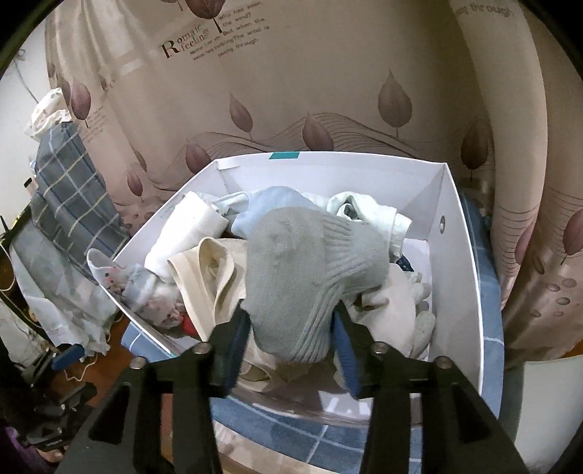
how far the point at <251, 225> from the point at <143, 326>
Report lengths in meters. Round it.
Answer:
around 0.11 m
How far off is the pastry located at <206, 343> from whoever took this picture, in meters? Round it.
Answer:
no pastry in view
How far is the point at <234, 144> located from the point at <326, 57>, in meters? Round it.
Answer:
around 0.29 m
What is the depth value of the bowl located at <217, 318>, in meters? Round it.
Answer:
can't see any bowl
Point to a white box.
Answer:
<456, 255>
